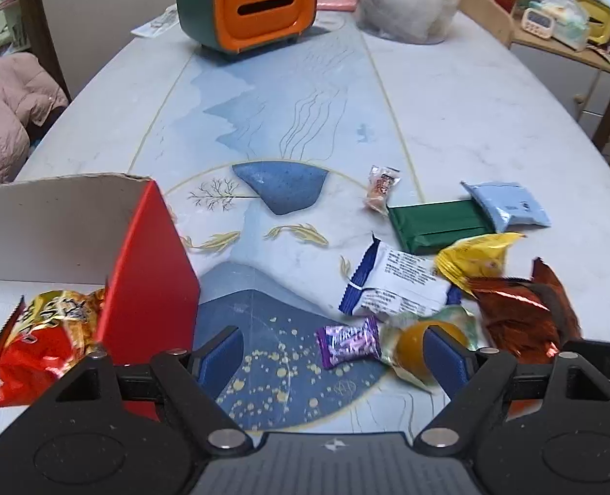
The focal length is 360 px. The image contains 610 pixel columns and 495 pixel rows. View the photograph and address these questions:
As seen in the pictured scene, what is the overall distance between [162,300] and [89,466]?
0.477ft

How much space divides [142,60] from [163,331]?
21.59 inches

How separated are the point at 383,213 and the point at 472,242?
8.2 cm

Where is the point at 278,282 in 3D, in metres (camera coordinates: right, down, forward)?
(-0.020, 0.026, 0.266)

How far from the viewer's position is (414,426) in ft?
0.658

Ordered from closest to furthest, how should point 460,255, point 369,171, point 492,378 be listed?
point 492,378 < point 460,255 < point 369,171

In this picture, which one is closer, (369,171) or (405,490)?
(405,490)

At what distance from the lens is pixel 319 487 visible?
4.8 centimetres

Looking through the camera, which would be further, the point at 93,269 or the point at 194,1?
the point at 194,1

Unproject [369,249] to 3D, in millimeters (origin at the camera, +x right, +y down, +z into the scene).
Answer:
(47, 1, 260)

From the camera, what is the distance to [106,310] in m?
0.131

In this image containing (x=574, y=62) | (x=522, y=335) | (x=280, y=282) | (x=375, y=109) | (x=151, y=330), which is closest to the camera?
(x=151, y=330)

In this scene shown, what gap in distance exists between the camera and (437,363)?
118 millimetres

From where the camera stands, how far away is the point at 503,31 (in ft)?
1.945

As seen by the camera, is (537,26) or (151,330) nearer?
(151,330)

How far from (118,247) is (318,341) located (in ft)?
0.493

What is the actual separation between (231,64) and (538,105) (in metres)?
0.478

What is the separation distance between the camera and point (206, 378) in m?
0.102

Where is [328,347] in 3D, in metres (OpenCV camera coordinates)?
(0.015, 0.065, 0.229)

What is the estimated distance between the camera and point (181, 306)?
219 millimetres

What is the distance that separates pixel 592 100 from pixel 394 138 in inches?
29.53

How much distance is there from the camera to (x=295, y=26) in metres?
0.512

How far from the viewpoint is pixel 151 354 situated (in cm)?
16.7
